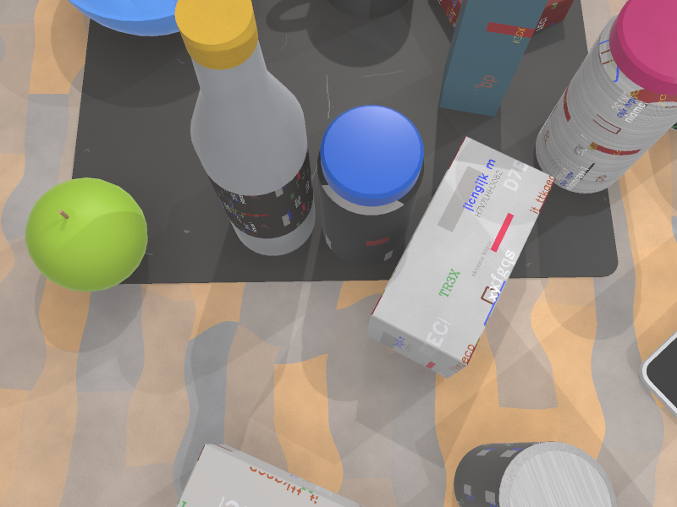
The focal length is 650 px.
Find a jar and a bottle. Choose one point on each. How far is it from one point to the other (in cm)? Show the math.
Jar: pixel (369, 182), depth ≈ 34.0 cm
Bottle: pixel (247, 128), depth ≈ 30.3 cm
Difference in the image plane ≈ 6.3 cm
Depth difference = 34.0 - 30.3 = 3.7 cm
Straight-line distance = √(difference in the image plane² + depth difference²) = √(6.3² + 3.7²) = 7.3 cm
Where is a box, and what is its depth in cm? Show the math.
Location: (459, 258)
Edge pixels: (410, 358), (506, 155)
Size in the image = √((506 - 410)² + (358 - 155)²) = 225 px
True size ≈ 14.3 cm
Distance = focal length · true size / size in the image = 650 · 14.3 / 225 = 41.3 cm
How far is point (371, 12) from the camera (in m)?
0.512
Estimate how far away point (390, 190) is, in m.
0.338
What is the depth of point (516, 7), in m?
0.374
